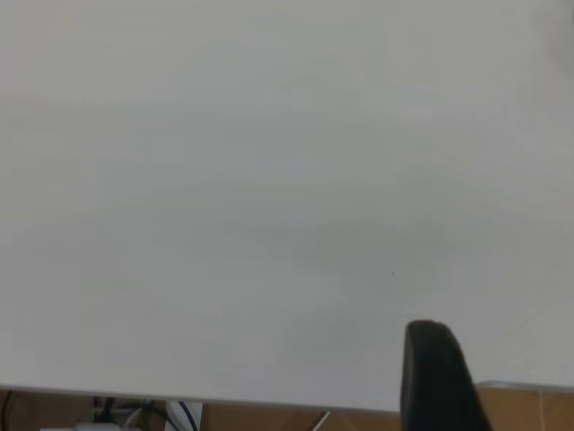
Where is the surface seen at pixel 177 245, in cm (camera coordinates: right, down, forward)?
(-8.1, 2.2, 49.9)

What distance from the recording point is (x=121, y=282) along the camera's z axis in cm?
48.7

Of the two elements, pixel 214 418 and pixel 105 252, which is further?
pixel 214 418

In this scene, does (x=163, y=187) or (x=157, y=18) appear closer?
(x=163, y=187)

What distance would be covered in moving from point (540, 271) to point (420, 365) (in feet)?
1.363

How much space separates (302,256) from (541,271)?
0.572 ft

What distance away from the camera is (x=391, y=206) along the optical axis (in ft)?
1.673

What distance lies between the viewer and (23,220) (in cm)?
50.9

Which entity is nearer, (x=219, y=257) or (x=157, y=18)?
(x=219, y=257)

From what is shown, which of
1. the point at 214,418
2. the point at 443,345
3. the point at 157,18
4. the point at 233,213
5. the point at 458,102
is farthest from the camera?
the point at 214,418

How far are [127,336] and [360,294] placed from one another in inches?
6.55

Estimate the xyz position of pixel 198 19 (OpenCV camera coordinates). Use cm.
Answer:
(-7.7, -17.1, 58.7)

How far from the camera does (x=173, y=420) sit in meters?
1.238

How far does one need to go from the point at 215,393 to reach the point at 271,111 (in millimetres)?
229

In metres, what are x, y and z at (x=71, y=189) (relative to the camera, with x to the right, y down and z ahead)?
(-0.165, -0.020, 0.519)

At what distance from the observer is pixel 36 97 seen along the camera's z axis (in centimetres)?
55.5

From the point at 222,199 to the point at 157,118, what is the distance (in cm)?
9.2

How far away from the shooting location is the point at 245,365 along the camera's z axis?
0.461 metres

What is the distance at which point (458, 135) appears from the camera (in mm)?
536

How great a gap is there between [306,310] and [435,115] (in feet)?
0.641

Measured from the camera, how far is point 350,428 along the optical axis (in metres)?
1.255

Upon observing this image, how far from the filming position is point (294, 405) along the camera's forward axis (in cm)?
44.9

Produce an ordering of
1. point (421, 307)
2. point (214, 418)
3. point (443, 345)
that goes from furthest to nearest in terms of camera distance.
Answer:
point (214, 418) → point (421, 307) → point (443, 345)
